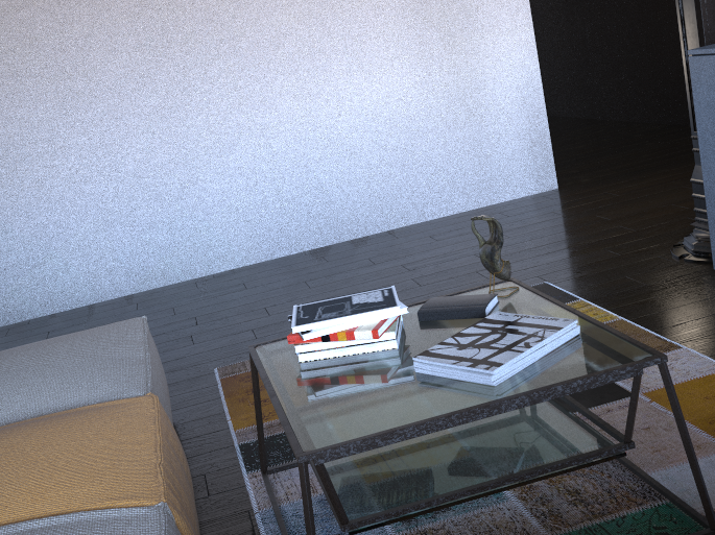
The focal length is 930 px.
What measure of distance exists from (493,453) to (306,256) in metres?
3.28

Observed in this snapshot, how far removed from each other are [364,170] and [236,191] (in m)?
0.76

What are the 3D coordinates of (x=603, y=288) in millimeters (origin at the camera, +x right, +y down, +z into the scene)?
(953, 80, 3675)

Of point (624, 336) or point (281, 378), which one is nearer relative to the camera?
point (624, 336)

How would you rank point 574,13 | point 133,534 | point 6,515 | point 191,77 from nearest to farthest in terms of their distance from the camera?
point 133,534 < point 6,515 < point 191,77 < point 574,13

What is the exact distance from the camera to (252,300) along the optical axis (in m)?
4.54

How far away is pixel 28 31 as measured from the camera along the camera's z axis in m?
4.81

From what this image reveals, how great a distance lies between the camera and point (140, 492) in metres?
1.81

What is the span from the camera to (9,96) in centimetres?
485

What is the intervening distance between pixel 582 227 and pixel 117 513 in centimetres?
339

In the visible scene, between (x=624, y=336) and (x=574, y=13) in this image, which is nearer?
(x=624, y=336)

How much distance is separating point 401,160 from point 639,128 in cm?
267

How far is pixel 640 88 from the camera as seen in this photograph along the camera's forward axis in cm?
743

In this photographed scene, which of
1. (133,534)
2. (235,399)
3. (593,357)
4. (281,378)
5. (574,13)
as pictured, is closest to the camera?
(133,534)

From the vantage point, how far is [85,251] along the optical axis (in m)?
5.10

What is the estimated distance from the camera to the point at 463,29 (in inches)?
211

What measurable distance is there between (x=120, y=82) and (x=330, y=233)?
1.46 m

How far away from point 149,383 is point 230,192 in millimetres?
2801

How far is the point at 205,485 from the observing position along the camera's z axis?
2.64m

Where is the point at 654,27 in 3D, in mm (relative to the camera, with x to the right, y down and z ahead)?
(2200, -1783, 7020)

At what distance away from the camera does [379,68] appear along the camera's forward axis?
5295 millimetres

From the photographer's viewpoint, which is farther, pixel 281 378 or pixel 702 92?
pixel 702 92

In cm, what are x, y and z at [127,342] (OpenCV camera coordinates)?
(-73, 24, 291)
